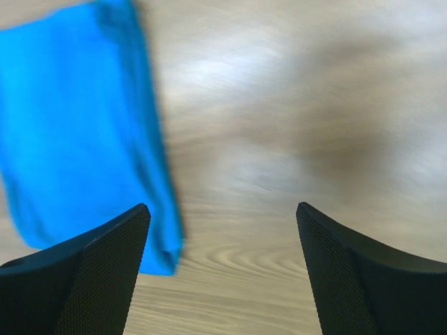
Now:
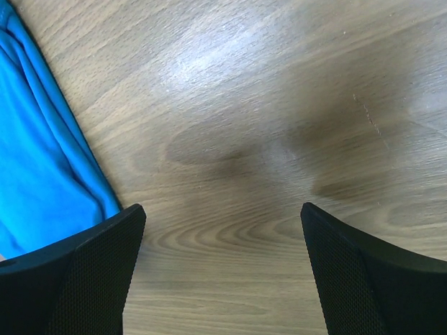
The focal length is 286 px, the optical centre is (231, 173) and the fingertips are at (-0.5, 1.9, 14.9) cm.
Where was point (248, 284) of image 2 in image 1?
[286, 307]
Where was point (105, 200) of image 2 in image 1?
[166, 207]
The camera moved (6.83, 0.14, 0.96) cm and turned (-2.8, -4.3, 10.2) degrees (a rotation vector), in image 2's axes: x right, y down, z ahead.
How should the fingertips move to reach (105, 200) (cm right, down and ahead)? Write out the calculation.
Match in image 1: (166, 207)
Lens distortion: small
With the camera's turn undone = (166, 207) rotated by (2.8, 4.3, -10.2) degrees = (194, 201)
Disparity in x = 194 - 105 = 89 px
Pixels from centre = 194 - 231 = -37 px
Depth = (focal length * move right - pixels from centre * move ahead) / disparity = (286 * 6.83 - (-37) * 0.96) / 89 = (1953.38 - (-35.52)) / 89 = 1988.9 / 89 = 22.3 cm
Right of the camera: about -10.0 cm
Down from the camera: about 2.2 cm
Offset = (right, down, depth) - fingertips = (-10.0, 2.2, 22.3) - (-0.5, 1.9, 14.9) = (-9.5, 0.3, 7.4) cm
Would closing now pinch that exact spot? no
